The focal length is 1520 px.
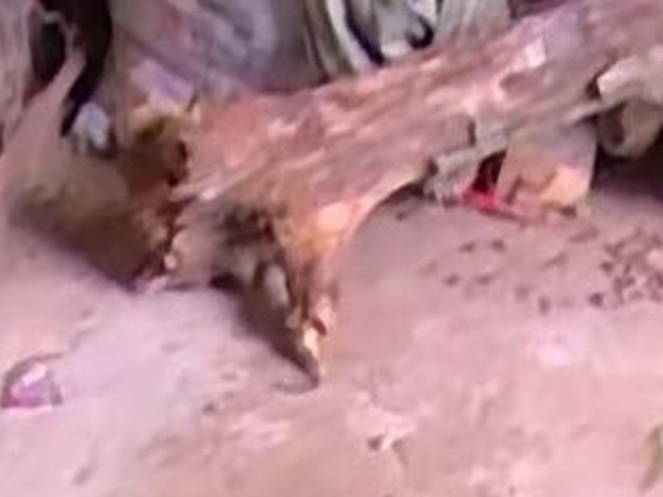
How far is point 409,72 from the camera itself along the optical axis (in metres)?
1.41

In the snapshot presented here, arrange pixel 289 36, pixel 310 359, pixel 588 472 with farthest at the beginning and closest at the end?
pixel 289 36 > pixel 310 359 > pixel 588 472

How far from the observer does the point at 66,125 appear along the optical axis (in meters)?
1.75

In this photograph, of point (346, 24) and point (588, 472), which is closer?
point (588, 472)

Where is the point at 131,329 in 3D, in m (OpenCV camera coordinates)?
(-0.187, 0.076, 1.413)

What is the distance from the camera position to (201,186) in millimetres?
1392

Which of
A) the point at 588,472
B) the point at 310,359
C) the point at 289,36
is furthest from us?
the point at 289,36

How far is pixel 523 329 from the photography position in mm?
1395

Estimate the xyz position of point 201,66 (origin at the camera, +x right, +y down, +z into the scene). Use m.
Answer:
(-0.133, -0.186, 1.540)

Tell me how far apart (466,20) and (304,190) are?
23.6 cm

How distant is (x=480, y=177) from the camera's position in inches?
61.80

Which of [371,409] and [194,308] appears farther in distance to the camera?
[194,308]

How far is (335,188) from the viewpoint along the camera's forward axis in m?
1.39

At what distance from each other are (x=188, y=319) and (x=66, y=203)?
0.696 feet

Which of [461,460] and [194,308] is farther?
[194,308]

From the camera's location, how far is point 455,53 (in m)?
1.42

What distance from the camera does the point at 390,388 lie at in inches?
51.71

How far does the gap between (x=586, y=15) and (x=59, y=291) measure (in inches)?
21.74

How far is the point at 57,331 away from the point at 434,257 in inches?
14.49

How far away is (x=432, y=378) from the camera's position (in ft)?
4.34

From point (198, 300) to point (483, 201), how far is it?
324mm

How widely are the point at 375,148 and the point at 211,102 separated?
16.0 centimetres

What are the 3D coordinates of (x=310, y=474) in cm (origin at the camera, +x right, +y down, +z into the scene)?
(-1.7, 17.9, 121.5)
